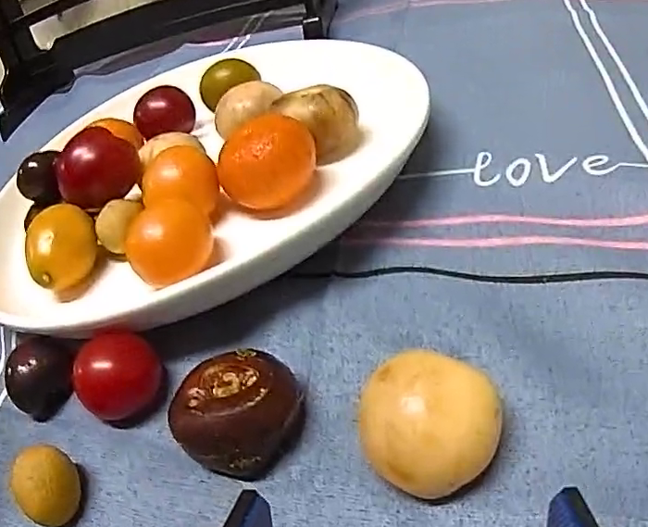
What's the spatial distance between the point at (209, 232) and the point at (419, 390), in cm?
12.3 cm.
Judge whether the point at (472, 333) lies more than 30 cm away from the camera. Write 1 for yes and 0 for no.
0
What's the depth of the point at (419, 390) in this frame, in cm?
13.6 cm.
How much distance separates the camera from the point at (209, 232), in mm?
227 mm.
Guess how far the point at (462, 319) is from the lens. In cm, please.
18.7 cm.
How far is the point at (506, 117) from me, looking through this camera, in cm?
28.4 cm.
